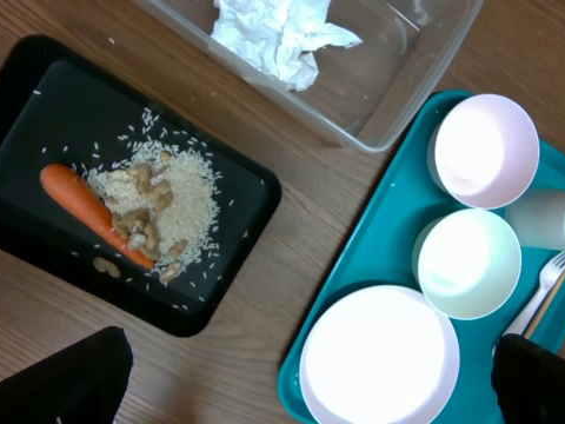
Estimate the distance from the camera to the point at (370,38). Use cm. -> 41.4 centimetres.
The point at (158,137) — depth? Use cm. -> 39.9 centimetres.
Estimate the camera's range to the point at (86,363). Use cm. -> 8.1 centimetres.
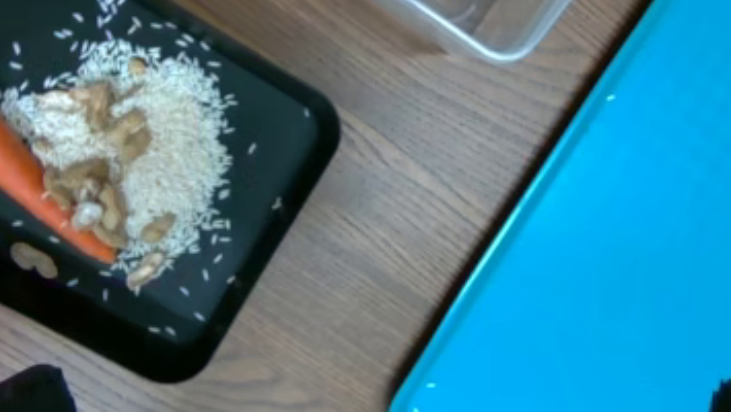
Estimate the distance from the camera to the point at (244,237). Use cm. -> 41.5 centimetres.
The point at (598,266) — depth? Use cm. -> 44.6 centimetres.
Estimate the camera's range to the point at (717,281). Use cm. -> 45.8 centimetres.
